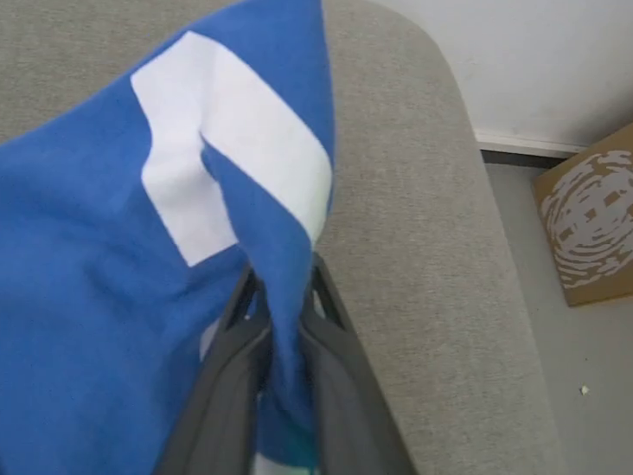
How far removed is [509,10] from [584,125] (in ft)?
1.07

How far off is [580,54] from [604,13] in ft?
0.22

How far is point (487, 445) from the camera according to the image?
237 mm

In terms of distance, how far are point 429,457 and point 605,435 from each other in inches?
24.86

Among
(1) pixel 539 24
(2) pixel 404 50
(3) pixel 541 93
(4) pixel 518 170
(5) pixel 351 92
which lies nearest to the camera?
(5) pixel 351 92

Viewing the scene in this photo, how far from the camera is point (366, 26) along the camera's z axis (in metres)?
0.32

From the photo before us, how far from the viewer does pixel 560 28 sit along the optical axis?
0.49 m

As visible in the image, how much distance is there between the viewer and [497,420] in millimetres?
246

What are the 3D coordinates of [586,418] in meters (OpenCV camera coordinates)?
(0.408, 0.273, 0.682)

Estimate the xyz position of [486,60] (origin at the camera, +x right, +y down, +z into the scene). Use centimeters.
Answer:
(21.4, -22.3, 53.4)

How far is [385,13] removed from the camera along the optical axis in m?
0.35

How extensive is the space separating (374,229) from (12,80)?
209mm

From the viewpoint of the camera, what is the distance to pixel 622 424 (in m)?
0.70

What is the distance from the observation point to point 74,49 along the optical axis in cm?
21.9

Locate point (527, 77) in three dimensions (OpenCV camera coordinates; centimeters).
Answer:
(28.0, -21.4, 57.0)

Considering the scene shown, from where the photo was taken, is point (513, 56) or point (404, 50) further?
point (513, 56)

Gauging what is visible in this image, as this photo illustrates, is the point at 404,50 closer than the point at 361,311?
No

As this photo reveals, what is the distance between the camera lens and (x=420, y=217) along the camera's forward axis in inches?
10.52

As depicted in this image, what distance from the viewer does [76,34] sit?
0.734 ft

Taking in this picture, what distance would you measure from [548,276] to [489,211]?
1.718 feet

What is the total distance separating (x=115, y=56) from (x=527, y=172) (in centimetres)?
75.9

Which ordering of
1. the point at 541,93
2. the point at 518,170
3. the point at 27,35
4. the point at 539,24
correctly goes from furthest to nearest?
the point at 518,170 > the point at 541,93 > the point at 539,24 > the point at 27,35
